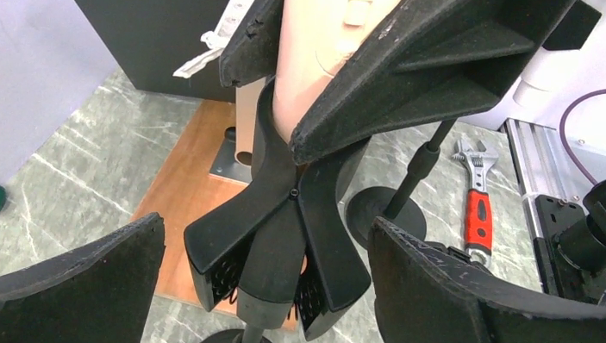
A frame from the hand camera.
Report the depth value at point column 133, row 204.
Somewhere near 46.3cm.
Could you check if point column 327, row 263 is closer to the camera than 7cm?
no
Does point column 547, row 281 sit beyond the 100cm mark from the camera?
no
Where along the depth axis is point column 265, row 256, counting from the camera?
Maybe 10.4cm.
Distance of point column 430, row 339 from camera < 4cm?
no
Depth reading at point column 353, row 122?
Estimated at 11.1cm.
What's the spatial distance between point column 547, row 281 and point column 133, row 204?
Looks like 54.8cm.
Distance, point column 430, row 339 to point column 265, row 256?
Close to 4.6cm.
